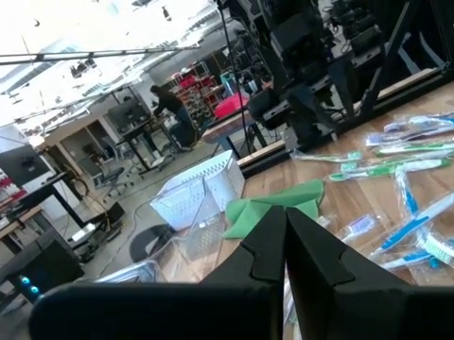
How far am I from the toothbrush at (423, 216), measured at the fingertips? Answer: Approximately 30.5 centimetres.
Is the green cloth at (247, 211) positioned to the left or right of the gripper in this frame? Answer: left
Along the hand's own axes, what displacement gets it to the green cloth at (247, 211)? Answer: Left 3.1 centimetres; down 19.3 centimetres; forward 38.9 centimetres.
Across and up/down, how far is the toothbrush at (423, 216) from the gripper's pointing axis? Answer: Right 18.0 centimetres; down 11.3 centimetres.
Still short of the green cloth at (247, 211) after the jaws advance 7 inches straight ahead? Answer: yes
